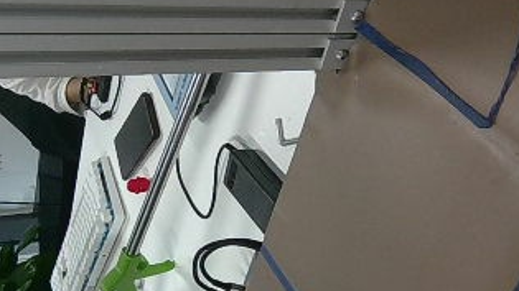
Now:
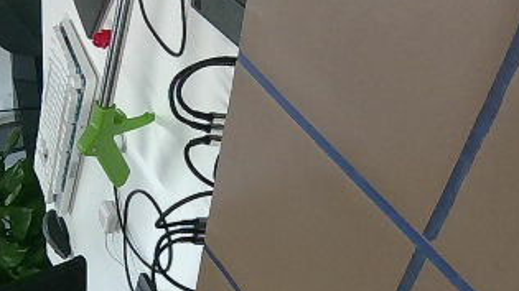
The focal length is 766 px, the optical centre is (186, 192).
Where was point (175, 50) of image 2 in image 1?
[203, 212]
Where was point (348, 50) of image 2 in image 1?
[359, 274]
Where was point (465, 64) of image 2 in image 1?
out of view
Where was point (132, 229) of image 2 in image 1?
out of view
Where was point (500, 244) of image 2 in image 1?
out of view
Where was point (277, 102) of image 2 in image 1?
out of view
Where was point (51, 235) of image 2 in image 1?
out of view
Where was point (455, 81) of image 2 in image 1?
out of view
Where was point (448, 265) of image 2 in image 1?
out of view
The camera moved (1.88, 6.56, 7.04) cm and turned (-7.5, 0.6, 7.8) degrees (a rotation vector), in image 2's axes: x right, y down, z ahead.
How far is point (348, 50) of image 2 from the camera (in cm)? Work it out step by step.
Same point in image 1: (359, 274)
Lens distortion: small
With the camera's turn undone = (359, 274) rotated by (7.5, -0.6, -7.8) degrees = (353, 150)
Parallax in y = 150 − 50 = 100 px
Pixels from centre = 150 − 192 = -42 px
Depth = (focal length × move down − pixels from centre × move ahead) / parallax = (766 × 6.56 − (-42) × 7.04) / 100 = (5024.96 − (-295.68)) / 100 = 5320.64 / 100 = 53.2 cm
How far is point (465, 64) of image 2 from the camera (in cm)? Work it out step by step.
Same point in image 1: out of view, so can't triangulate
Estimated depth ≈ 43.7 cm
